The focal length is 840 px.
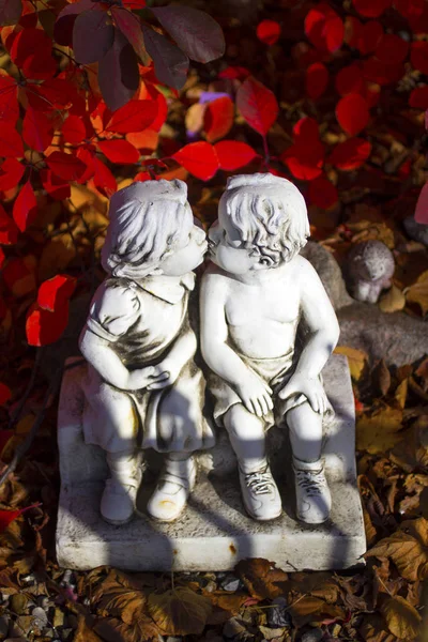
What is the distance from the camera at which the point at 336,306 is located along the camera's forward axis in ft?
11.7

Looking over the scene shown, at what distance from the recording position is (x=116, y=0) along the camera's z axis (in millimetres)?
2373

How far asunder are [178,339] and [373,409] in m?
1.07

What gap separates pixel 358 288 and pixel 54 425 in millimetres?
1391

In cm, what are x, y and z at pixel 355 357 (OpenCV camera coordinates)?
(58, 15, 344)

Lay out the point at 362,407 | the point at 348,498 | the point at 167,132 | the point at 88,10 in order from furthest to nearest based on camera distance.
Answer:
the point at 167,132 > the point at 362,407 > the point at 348,498 > the point at 88,10

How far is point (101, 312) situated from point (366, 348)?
1.43 m

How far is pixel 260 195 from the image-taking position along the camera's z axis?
231 centimetres

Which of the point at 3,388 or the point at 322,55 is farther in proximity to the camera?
the point at 322,55

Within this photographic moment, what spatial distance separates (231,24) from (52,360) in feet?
7.43

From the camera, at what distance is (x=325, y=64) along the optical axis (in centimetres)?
455

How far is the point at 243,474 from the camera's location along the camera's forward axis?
273 centimetres

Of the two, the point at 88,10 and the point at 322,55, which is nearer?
the point at 88,10

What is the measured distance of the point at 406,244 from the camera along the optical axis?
3846 mm

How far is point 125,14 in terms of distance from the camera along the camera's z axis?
2.33 m

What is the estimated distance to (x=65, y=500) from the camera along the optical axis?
2.81 m

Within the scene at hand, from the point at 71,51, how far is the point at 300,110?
1.35 meters

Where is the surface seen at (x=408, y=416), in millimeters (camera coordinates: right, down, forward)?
(759, 374, 3273)

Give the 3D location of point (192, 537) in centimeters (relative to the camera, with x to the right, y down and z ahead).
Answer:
(-7, 70, 270)

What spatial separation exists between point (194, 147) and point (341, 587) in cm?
161

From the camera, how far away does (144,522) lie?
2740 millimetres

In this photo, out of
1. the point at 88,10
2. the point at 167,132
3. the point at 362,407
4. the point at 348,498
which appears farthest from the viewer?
the point at 167,132

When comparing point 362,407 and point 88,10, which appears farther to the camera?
point 362,407
